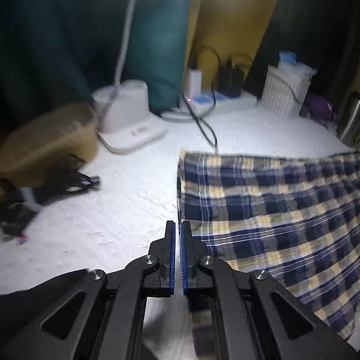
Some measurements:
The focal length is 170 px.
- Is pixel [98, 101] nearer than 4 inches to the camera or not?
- no
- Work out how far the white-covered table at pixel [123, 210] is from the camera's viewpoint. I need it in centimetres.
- 17.3 centimetres
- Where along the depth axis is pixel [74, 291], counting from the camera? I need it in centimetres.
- 4.9 centimetres
